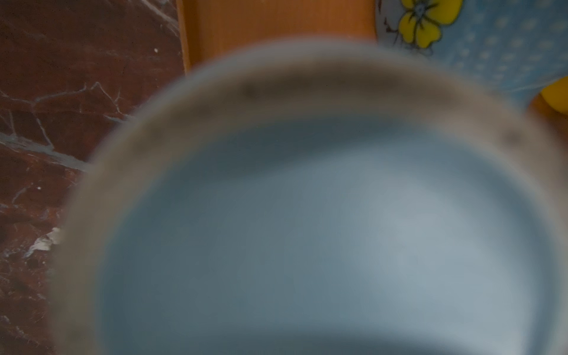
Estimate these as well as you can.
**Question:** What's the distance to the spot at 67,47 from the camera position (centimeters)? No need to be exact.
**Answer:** Roughly 11 cm.

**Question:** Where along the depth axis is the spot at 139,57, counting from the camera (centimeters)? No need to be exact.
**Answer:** Roughly 11 cm.

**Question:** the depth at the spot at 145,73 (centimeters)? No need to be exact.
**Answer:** Roughly 11 cm.

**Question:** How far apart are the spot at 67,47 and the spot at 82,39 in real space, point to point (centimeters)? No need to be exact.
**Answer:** Roughly 1 cm.

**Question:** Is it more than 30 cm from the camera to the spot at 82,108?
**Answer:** No.

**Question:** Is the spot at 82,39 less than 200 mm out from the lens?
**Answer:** Yes.

